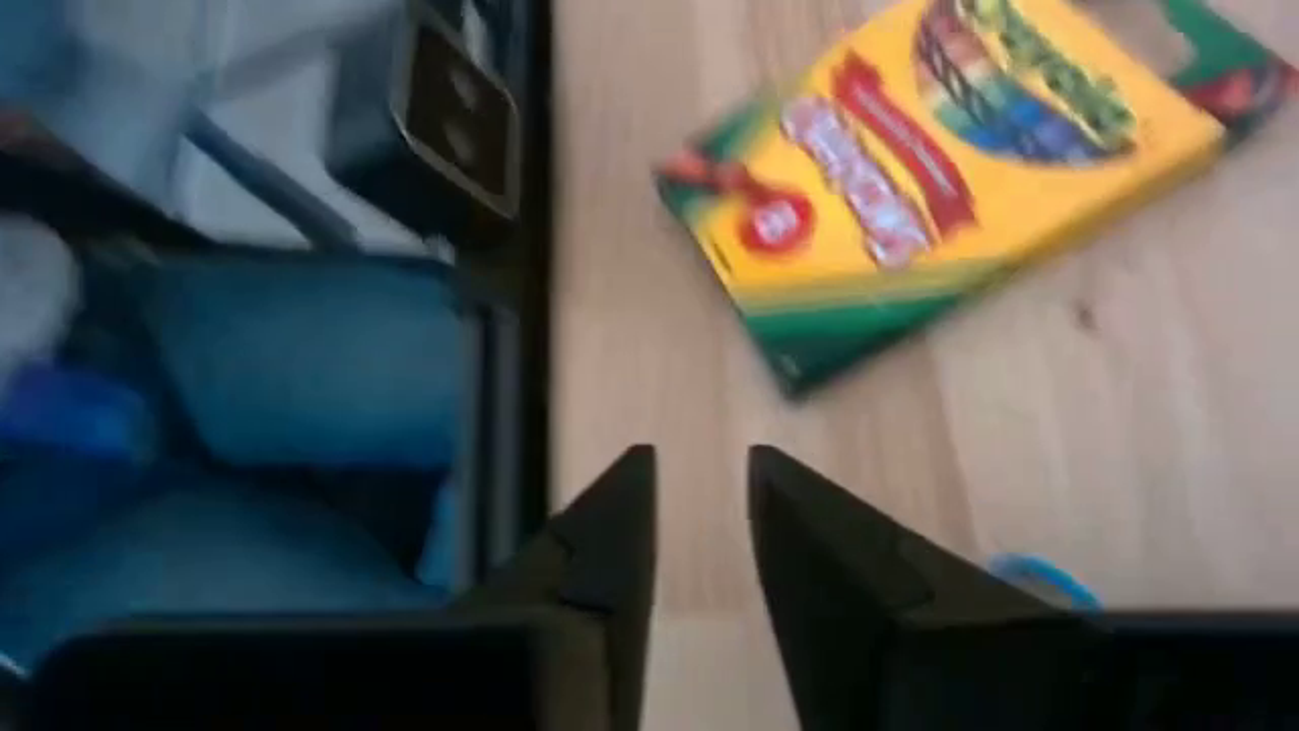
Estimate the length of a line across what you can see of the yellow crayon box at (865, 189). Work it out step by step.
Actual span ≈ 9.6 cm
Opposite edges: (717, 273), (1118, 47)
Span in the image = √((1118 − 717)² + (273 − 47)²) = 460 px
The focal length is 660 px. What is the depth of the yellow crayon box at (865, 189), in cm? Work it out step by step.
Distance from the camera = focal length × actual span / span in the image = 660 × 9.6 / 460 = 13.8 cm
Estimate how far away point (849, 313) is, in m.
0.14
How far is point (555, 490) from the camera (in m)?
0.17
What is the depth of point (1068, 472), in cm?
12.7
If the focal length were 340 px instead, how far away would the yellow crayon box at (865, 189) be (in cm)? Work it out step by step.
Distance from the camera = focal length × actual span / span in the image = 340 × 9.6 / 460 = 7.1 cm
